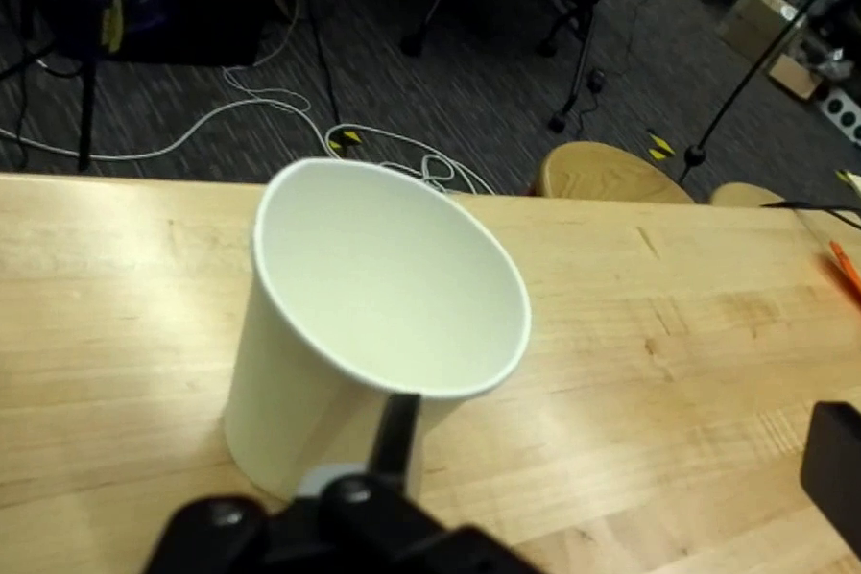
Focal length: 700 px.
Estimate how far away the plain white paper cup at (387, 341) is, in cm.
18.4
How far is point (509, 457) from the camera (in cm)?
29.0
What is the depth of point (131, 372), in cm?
23.5
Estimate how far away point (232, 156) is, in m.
1.80
